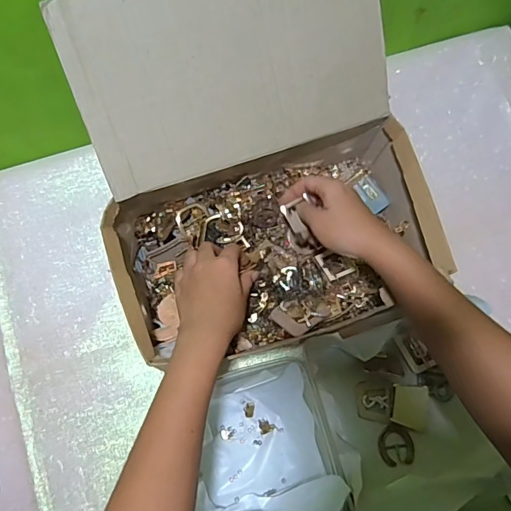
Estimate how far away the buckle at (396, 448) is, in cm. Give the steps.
Endpoints: (393, 423), (393, 468)
Real span ~ 5.1 cm
Span in pixels = 468 - 423 = 45 px
Focal length ~ 450 px
Distance = focal length * real span / span in pixels = 450 * 5.1 / 45 = 51.0 cm
